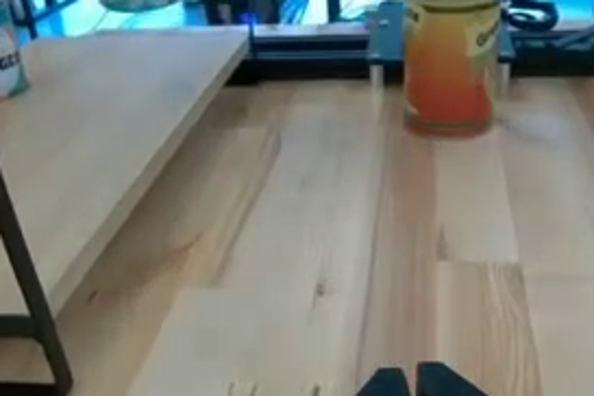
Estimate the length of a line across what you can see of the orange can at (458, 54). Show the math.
Actual size ≈ 6.3 cm
Opposite edges: (406, 53), (497, 55)
Size in pixels = √((497 − 406)² + (55 − 53)²) = 91 px
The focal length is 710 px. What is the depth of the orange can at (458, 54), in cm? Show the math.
Depth = focal length × actual size / size in pixels = 710 × 6.3 / 91 = 49.2 cm
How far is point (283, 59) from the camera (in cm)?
62.4
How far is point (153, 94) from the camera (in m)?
0.486
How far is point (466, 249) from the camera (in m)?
0.387
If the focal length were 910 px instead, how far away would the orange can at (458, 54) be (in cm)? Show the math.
Depth = focal length × actual size / size in pixels = 910 × 6.3 / 91 = 63.0 cm
